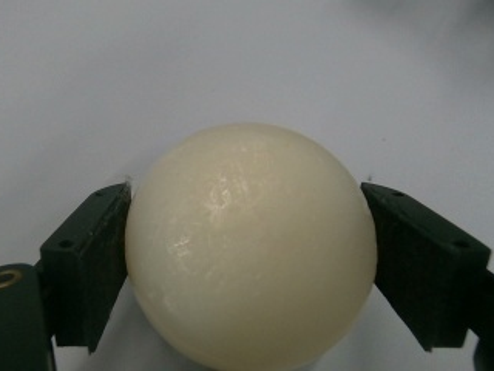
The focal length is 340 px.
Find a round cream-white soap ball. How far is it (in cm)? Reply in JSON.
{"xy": [252, 245], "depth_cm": 7.1}
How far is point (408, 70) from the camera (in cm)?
14.9
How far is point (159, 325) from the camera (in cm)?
7.2
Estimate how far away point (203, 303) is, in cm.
6.9
